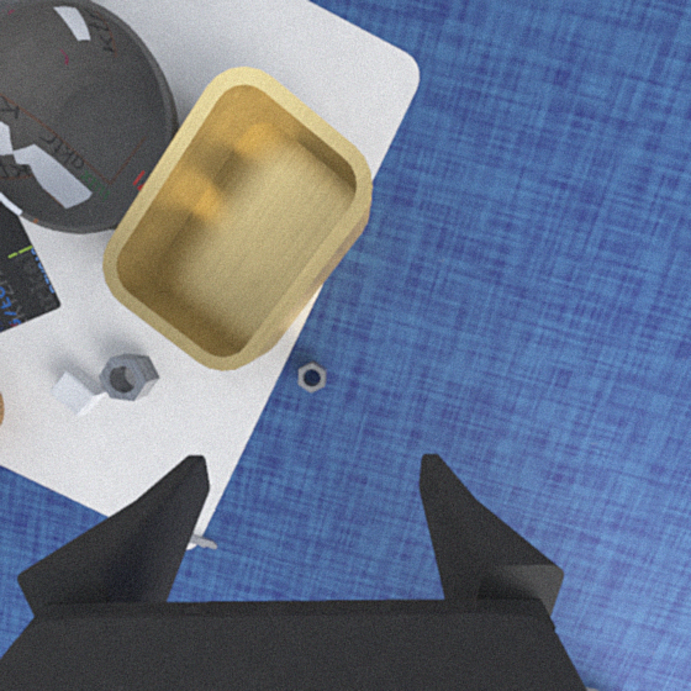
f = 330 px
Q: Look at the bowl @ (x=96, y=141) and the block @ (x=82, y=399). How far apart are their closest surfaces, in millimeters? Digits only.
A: 83
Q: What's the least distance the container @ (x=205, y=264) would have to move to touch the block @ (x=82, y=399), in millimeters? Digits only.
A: 71
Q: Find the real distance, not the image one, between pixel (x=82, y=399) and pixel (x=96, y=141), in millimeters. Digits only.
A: 152
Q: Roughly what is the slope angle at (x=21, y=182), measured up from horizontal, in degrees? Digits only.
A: 59
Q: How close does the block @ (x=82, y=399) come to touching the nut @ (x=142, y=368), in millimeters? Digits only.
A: 11
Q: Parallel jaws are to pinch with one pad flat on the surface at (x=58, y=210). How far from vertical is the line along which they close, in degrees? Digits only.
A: 53
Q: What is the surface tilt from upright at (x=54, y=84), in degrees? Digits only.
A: 50
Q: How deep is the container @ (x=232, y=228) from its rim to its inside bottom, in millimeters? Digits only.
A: 32
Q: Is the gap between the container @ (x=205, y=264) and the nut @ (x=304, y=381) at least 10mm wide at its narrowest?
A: yes
